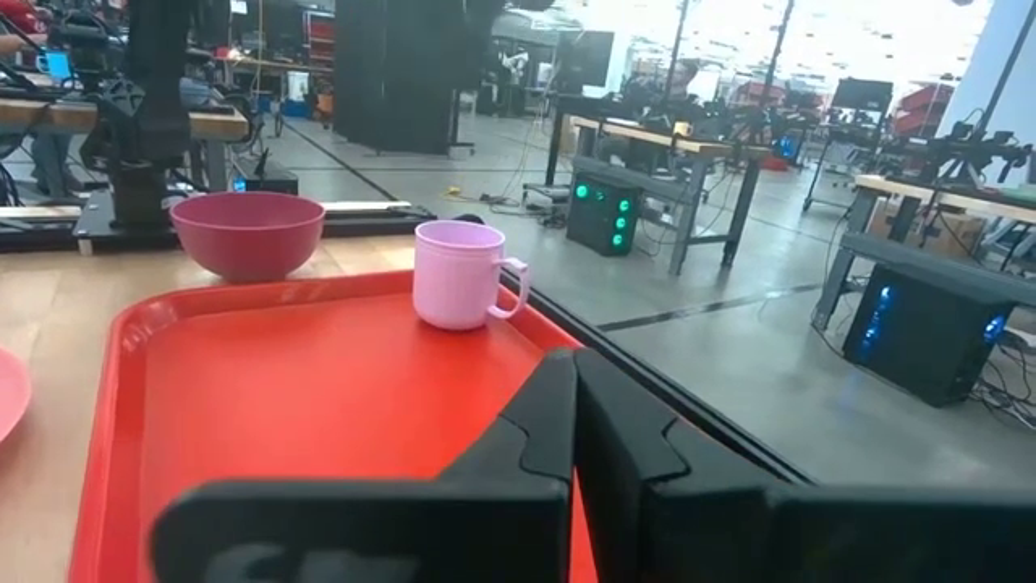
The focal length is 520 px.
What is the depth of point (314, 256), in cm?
66.7
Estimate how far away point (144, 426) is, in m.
0.341
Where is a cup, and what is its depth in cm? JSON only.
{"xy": [460, 272], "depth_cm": 49.5}
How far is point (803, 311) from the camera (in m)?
3.721
